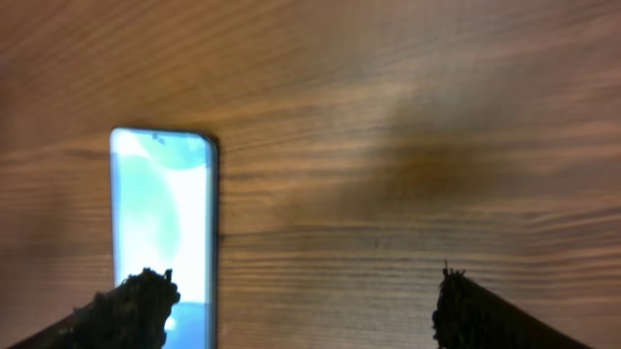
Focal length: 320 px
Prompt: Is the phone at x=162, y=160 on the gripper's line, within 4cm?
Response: No.

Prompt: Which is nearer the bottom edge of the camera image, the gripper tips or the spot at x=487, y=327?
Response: The spot at x=487, y=327.

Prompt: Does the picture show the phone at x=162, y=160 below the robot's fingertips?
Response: No.

